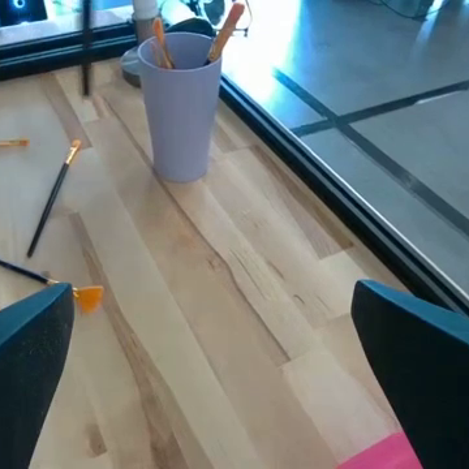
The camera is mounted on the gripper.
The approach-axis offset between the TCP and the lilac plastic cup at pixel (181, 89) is 11.3 inches.
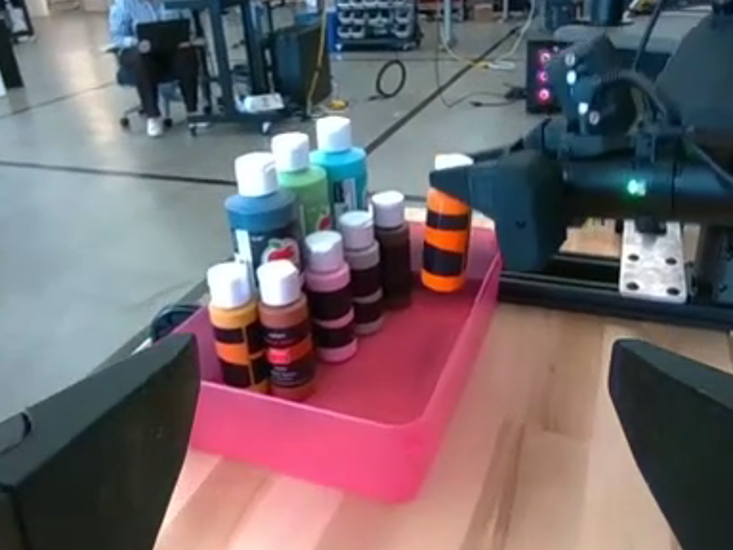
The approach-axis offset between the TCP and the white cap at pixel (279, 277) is 11.1 inches.
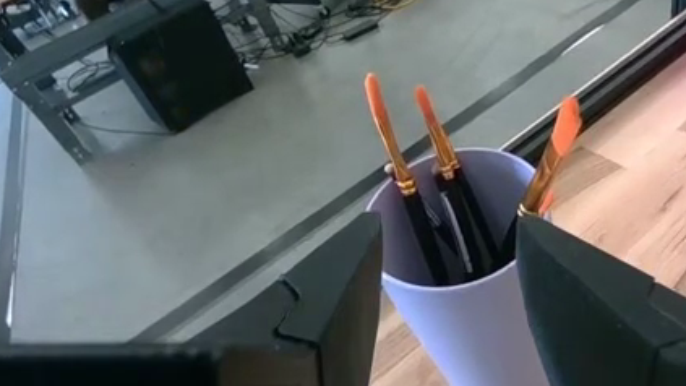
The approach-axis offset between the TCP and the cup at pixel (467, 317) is 2.5 inches.
